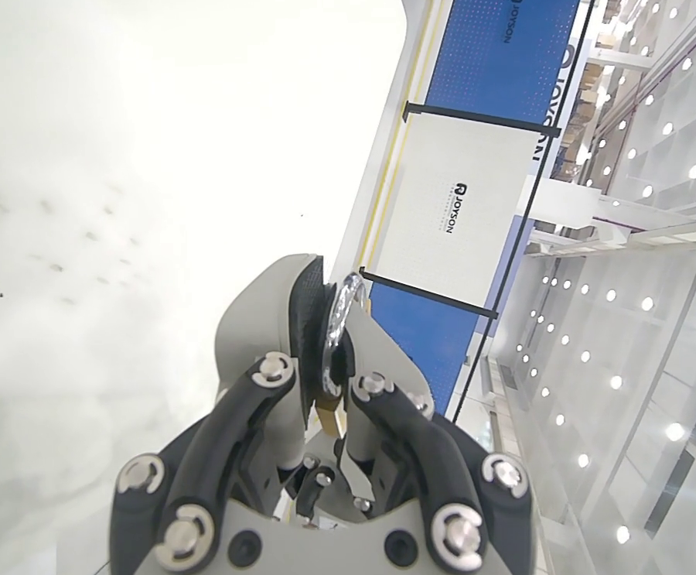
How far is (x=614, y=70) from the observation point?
301.13 inches

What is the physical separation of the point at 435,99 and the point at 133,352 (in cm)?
327.9

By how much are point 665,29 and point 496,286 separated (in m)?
7.061

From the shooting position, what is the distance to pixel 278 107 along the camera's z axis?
32.9 centimetres

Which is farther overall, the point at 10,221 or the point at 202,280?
the point at 202,280

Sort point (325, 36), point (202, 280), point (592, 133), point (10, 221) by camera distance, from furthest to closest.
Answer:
1. point (592, 133)
2. point (325, 36)
3. point (202, 280)
4. point (10, 221)

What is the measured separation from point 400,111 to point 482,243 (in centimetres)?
123.2

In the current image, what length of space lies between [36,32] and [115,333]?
17.6 cm

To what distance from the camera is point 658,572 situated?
509.3cm

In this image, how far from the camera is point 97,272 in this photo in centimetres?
21.7

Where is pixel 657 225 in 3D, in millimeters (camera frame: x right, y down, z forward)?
(5668, -1131, 6733)

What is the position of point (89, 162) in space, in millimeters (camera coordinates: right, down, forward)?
(-139, -67, 189)

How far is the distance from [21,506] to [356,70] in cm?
52.5

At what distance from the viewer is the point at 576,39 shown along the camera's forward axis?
264.3 cm

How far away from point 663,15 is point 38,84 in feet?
31.576

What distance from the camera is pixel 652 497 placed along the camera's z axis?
568.4 centimetres

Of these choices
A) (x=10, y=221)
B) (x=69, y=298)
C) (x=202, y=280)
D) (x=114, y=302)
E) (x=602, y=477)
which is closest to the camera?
(x=10, y=221)

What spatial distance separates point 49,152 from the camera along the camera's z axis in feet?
0.554

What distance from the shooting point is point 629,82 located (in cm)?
740.4

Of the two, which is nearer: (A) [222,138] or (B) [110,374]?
(B) [110,374]

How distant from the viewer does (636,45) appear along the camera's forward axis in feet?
22.386

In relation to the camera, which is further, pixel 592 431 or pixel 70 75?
pixel 592 431

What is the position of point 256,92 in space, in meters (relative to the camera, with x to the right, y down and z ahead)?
(-0.074, -0.158, 0.295)
